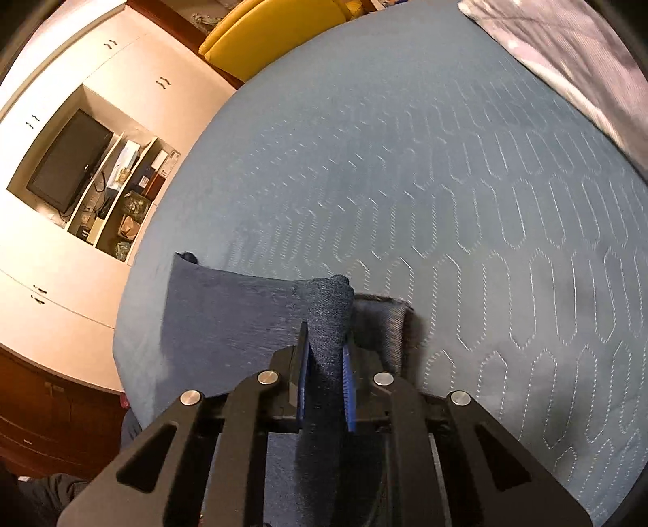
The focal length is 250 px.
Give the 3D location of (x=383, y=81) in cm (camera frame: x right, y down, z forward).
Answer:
(9.1, -30.0, 31.2)

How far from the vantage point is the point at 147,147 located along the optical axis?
4.890ft

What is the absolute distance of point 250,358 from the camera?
0.602 ft

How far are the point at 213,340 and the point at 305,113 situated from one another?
1.334 ft

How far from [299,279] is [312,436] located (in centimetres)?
15.2

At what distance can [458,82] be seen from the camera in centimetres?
22.4

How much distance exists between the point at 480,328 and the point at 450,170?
0.137 meters

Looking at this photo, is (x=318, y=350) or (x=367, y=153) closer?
(x=318, y=350)

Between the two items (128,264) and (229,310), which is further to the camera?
(128,264)

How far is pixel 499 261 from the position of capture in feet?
0.468

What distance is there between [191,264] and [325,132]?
26.1cm

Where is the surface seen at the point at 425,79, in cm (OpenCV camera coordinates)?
(13.9, -26.8, 26.0)

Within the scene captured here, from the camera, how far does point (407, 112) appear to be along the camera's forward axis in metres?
0.251

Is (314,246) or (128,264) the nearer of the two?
(314,246)

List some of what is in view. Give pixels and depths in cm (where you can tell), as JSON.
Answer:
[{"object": "blue quilted bed cover", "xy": [405, 161], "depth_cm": 22.3}, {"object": "TV", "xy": [68, 158]}, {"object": "yellow chair", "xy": [275, 32]}]

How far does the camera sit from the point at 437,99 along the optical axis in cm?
23.2

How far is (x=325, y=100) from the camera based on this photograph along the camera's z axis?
38.2 centimetres

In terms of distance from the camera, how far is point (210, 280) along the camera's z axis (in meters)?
0.254
